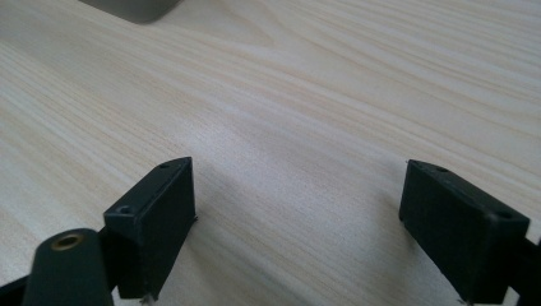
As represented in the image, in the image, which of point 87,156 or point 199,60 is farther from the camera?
point 199,60

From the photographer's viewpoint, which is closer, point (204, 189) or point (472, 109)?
point (204, 189)

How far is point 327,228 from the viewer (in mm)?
102

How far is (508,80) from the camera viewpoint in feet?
0.453

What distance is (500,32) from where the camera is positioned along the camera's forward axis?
15.5cm

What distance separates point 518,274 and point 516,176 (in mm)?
74

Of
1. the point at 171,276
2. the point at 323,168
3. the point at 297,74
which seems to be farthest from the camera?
the point at 297,74

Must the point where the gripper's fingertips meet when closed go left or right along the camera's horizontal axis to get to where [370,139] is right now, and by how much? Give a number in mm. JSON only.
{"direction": "right", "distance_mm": 35}

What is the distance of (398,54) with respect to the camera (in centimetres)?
14.7

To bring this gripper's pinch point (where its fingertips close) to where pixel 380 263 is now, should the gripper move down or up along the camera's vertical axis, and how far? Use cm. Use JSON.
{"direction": "down", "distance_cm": 3.2}

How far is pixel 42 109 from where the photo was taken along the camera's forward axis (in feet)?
0.417

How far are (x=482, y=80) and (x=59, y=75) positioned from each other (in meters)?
0.212

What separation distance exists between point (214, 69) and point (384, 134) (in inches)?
3.44

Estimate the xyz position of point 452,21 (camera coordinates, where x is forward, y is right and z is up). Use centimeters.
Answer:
(16.1, 10.7, 7.7)

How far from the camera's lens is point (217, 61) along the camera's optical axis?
0.143 metres

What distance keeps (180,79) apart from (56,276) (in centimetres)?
10.6

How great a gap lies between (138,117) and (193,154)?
3.3cm

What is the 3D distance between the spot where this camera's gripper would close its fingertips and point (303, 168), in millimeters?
5

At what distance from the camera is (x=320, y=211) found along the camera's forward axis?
0.105m

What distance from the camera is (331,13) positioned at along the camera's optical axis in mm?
163

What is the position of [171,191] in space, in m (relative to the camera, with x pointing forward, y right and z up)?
(0.073, -0.026, -0.010)

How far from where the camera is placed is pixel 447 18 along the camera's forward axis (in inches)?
6.36

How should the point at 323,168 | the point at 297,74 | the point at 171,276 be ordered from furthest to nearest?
the point at 297,74 > the point at 323,168 > the point at 171,276

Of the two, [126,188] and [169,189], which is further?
[126,188]

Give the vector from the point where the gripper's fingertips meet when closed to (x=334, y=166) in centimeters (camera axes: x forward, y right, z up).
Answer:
(0.2, 1.8, 0.1)

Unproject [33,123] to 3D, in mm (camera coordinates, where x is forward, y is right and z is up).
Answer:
(123, -106, 13)
